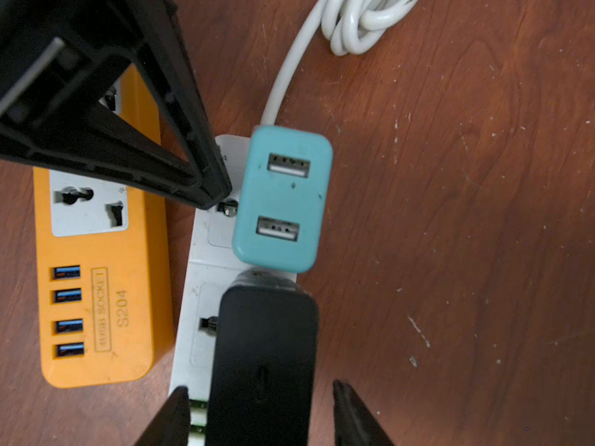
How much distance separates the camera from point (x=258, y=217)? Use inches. 3.6 inches
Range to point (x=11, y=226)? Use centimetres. 14.4 centimetres
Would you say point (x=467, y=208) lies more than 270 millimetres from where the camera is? No
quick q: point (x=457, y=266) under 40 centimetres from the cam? Yes
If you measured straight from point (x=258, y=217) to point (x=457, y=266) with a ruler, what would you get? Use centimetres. 13.4 centimetres
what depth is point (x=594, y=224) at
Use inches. 7.4 inches
